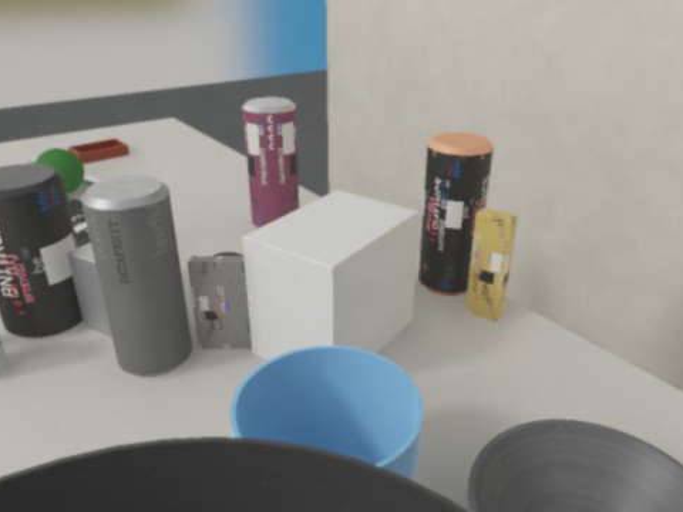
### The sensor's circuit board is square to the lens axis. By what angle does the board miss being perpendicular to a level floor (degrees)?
27

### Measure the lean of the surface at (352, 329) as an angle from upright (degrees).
0

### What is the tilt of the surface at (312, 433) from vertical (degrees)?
13

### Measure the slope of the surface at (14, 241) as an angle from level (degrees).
90

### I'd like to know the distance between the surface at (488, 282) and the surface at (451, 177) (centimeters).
8.9

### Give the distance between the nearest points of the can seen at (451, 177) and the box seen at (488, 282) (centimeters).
1.4

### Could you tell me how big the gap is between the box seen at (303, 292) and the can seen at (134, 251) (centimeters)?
4.4

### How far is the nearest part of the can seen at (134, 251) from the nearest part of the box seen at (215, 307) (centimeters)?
0.5

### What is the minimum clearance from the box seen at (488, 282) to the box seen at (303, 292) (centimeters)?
4.8

